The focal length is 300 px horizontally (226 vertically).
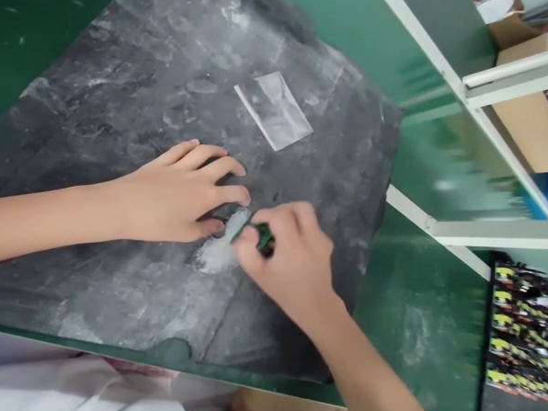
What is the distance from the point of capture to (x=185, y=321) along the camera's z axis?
0.794ft

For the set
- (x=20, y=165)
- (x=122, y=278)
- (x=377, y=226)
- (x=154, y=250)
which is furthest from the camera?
(x=377, y=226)

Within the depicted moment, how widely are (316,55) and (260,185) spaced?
0.262 metres

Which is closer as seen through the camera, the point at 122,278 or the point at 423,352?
the point at 122,278

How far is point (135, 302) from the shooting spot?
0.704 feet

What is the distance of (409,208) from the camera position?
55.3 centimetres

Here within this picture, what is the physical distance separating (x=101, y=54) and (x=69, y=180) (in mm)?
140

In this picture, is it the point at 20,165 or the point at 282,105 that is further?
the point at 282,105

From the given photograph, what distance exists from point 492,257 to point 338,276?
1.813 feet

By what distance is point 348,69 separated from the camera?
474mm

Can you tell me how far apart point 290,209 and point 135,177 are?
124mm

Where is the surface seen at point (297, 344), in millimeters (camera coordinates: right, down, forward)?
(22, 193, 326)

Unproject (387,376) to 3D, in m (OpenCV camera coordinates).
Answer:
(0.097, 0.204, 0.300)

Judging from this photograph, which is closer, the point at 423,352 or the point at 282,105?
the point at 282,105

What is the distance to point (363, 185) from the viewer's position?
17.77 inches

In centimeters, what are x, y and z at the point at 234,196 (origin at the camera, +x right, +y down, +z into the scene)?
(-3.2, -1.0, 24.4)

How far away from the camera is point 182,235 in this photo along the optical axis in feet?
0.671

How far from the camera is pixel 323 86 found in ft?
1.392

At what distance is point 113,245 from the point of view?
8.12 inches

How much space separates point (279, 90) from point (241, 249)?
0.242 meters

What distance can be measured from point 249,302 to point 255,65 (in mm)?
330

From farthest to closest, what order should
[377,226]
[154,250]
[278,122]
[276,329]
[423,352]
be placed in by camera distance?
[423,352]
[377,226]
[278,122]
[276,329]
[154,250]

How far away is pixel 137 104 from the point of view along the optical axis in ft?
0.767
